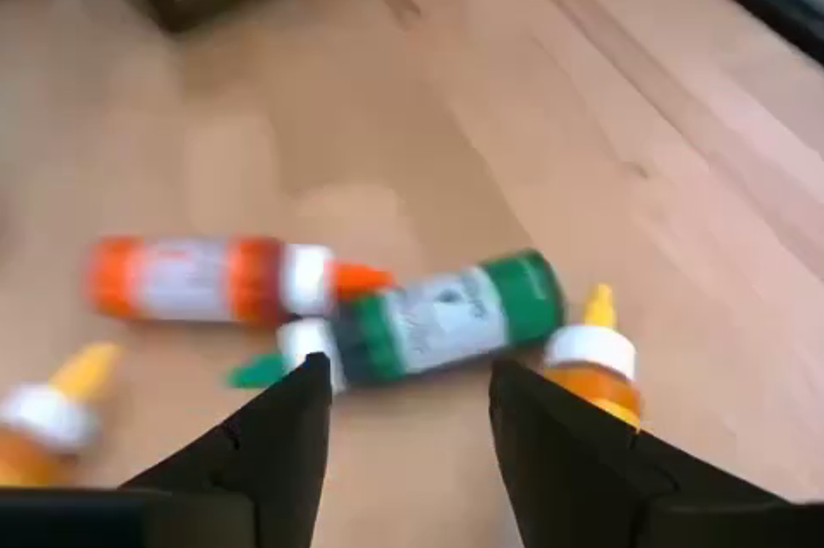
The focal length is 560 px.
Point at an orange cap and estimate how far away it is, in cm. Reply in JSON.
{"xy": [360, 279], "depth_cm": 21.6}
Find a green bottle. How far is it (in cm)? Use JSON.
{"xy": [479, 311], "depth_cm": 19.4}
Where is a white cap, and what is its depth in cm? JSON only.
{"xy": [582, 344], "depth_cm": 18.2}
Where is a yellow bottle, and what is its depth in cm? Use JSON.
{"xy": [31, 442], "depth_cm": 18.8}
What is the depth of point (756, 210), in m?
0.241
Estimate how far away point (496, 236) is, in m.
0.248
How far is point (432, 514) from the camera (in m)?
0.186
